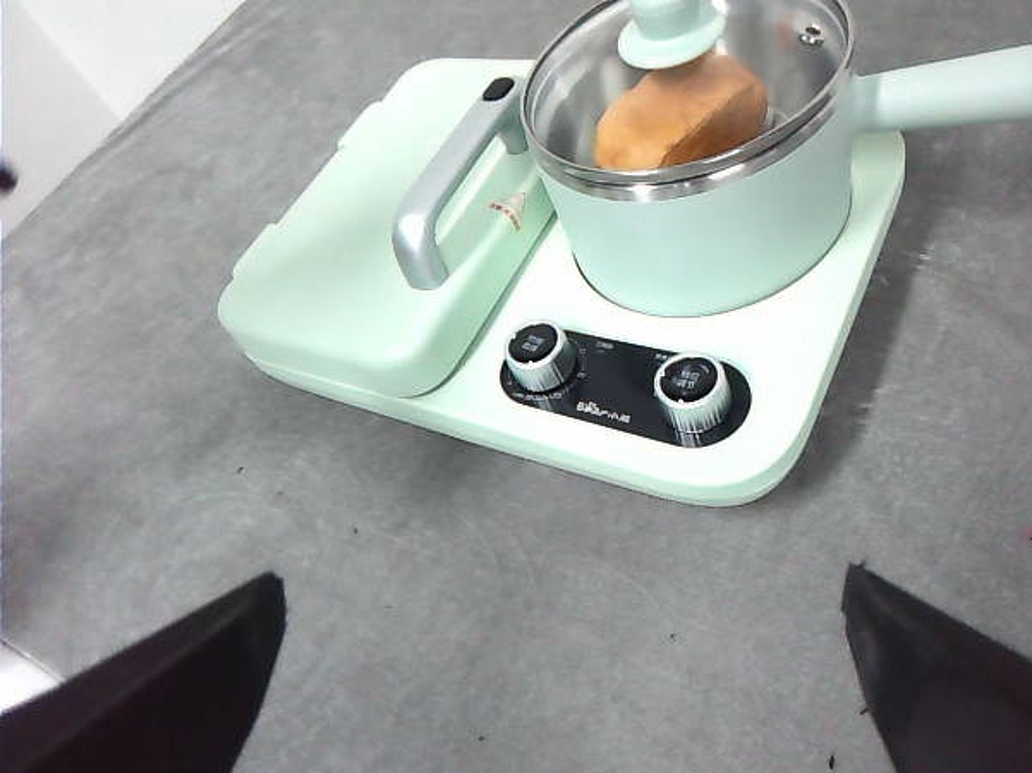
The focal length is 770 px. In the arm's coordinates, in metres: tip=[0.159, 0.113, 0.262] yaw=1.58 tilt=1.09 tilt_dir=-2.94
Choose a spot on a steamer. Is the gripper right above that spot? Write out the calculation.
Steamer: pixel (720, 217)
Going straight down, the gripper lands: below the image
Offset right in the image ≈ 0.031 m
Offset up in the image ≈ 0.228 m
Image right, in the arm's axes = (cos(yaw), sin(yaw)) = (cos(1.58), sin(1.58)) = (-0.009, 1.000)
Image up, in the arm's axes = (-sin(yaw), cos(yaw)) = (-1.000, -0.009)
Move = offset right × image right + offset up × image up = 0.031 × (-0.009, 1.000) + 0.228 × (-1.000, -0.009) = (-0.228, 0.029) m
New position = tip + move = (0.159, 0.113) + (-0.228, 0.029) = (-0.069, 0.142) m
Length of the move = √((-0.228)² + 0.029²) = 0.230 m
Lined up (within 0.02 m)? 0.230 ≥ 0.02, so no
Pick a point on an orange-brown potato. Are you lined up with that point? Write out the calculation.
Orange-brown potato: pixel (680, 110)
Going straight down, the gripper lands: below the image
Offset right in the image ≈ 0.024 m
Offset up in the image ≈ 0.281 m
Image right, in the arm's axes = (cos(yaw), sin(yaw)) = (cos(1.58), sin(1.58)) = (-0.009, 1.000)
Image up, in the arm's axes = (-sin(yaw), cos(yaw)) = (-1.000, -0.009)
Move = offset right × image right + offset up × image up = 0.024 × (-0.009, 1.000) + 0.281 × (-1.000, -0.009) = (-0.281, 0.021) m
New position = tip + move = (0.159, 0.113) + (-0.281, 0.021) = (-0.122, 0.134) m
Length of the move = √((-0.281)² + 0.021²) = 0.282 m
Lined up (within 0.02 m)? 0.282 ≥ 0.02, so no
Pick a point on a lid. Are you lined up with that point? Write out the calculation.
Lid: pixel (667, 26)
Going straight down, the gripper lands: below the image
Offset right in the image ≈ 0.026 m
Offset up in the image ≈ 0.291 m
Image right, in the arm's axes = (cos(yaw), sin(yaw)) = (cos(1.58), sin(1.58)) = (-0.009, 1.000)
Image up, in the arm's axes = (-sin(yaw), cos(yaw)) = (-1.000, -0.009)
Move = offset right × image right + offset up × image up = 0.026 × (-0.009, 1.000) + 0.291 × (-1.000, -0.009) = (-0.291, 0.023) m
New position = tip + move = (0.159, 0.113) + (-0.291, 0.023) = (-0.132, 0.136) m
Length of the move = √((-0.291)² + 0.023²) = 0.292 m
Lined up (within 0.02 m)? 0.292 ≥ 0.02, so no
